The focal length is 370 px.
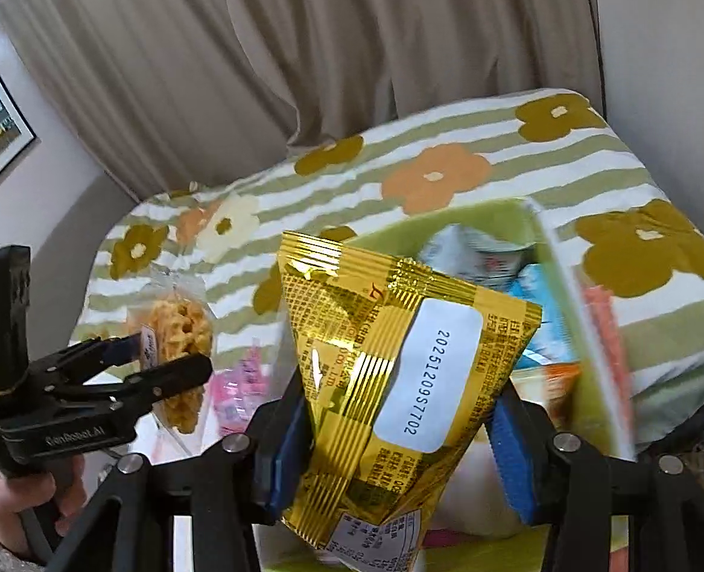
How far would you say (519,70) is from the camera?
100.7 cm

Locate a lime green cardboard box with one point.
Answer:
(523, 571)

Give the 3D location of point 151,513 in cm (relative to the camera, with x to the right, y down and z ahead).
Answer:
(-4.5, 4.9, 6.1)

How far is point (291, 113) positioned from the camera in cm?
122.9

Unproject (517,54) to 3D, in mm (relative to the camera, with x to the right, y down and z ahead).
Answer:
(531, -777, 968)

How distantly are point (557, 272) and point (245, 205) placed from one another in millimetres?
1035

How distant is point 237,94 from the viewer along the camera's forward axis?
117.0 cm

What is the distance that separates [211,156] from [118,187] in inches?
19.59

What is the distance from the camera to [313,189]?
3.331ft

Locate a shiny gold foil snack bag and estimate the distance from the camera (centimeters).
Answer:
[391,395], 9.1 centimeters

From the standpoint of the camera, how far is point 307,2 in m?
0.92

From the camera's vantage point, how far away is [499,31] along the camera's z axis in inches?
36.51

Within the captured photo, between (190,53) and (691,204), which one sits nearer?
(691,204)

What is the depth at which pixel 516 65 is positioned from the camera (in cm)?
99.9

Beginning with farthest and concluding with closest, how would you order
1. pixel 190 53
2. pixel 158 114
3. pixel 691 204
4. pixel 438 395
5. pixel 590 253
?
pixel 158 114, pixel 190 53, pixel 691 204, pixel 590 253, pixel 438 395

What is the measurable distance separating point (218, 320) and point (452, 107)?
86.9 centimetres

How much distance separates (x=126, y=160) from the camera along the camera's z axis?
53.28 inches

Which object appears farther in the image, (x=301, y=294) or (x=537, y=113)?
(x=537, y=113)

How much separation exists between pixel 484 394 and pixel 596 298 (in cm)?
28.4
